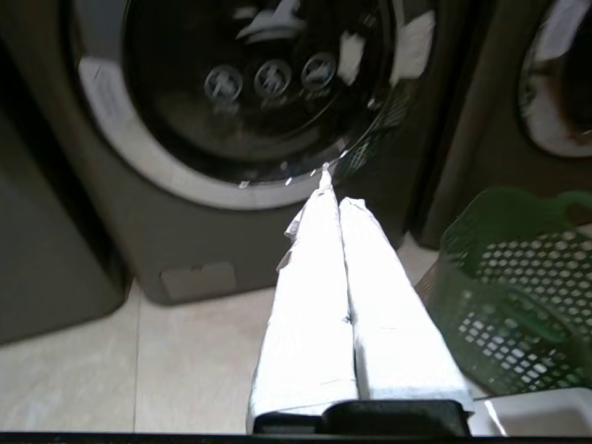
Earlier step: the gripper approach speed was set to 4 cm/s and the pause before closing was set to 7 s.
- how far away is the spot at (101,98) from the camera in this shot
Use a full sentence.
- Seen from the camera, the spot at (101,98) lies at a depth of 56.1 cm.
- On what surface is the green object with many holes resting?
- On the tiled floor.
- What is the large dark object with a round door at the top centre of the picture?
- It is a front-loading laundry machine.
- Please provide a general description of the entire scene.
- The photo shows a row of dark front-loading laundry machines standing on a light tiled floor. A green perforated plastic basket is on the right, and two long white gripper fingers extend from the bottom edge toward the round door of the central machine.
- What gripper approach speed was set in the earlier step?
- 4 cm/s
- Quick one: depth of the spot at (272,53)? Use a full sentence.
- From the look of it, the spot at (272,53) is 59.4 cm from the camera.
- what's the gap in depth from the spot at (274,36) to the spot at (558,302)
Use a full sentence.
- Seen from the camera, the spot at (558,302) lies further off than the spot at (274,36) by about 27.0 cm.
